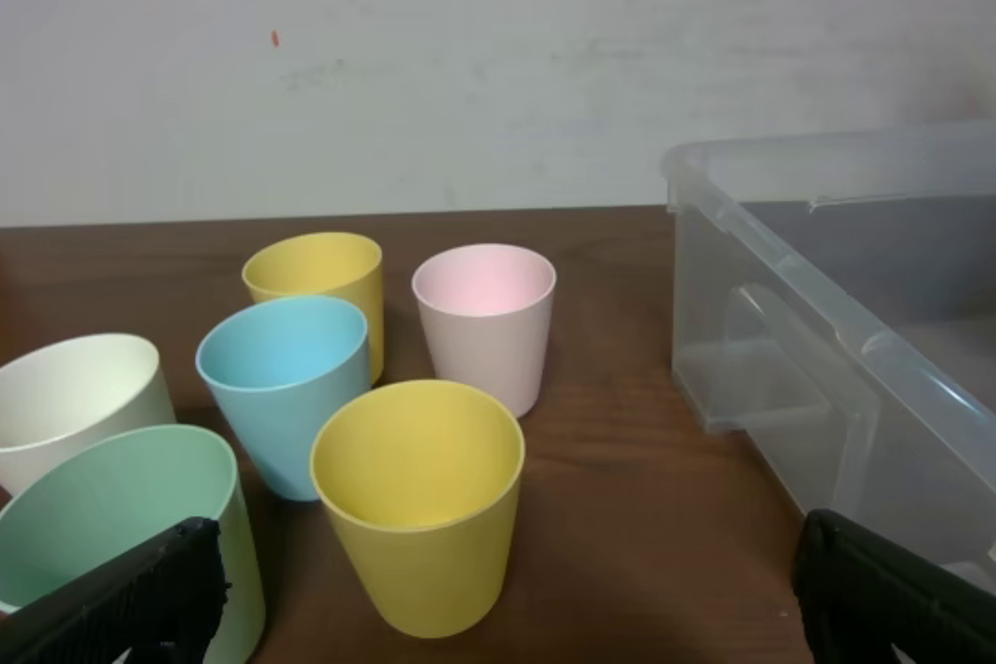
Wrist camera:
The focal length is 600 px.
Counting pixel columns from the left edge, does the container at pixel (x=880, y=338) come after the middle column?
yes
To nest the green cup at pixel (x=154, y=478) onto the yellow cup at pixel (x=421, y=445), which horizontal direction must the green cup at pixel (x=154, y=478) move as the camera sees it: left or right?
right
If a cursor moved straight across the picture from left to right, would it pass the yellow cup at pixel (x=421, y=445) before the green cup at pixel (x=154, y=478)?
no
